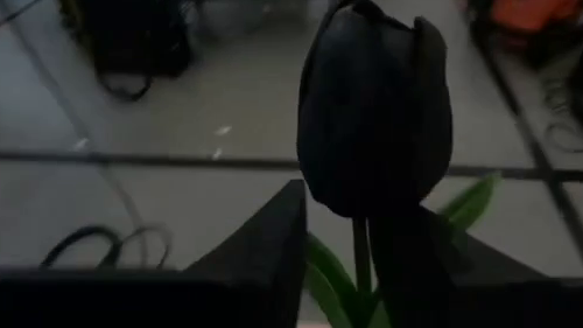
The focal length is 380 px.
Input: depth from camera for the bud near (377, 118)
Output: about 3.2 in
Input: In the image from the wrist camera, what shift lines the gripper up on the bud near (377, 118)?
Output: 0.2 in right; 1.2 in up
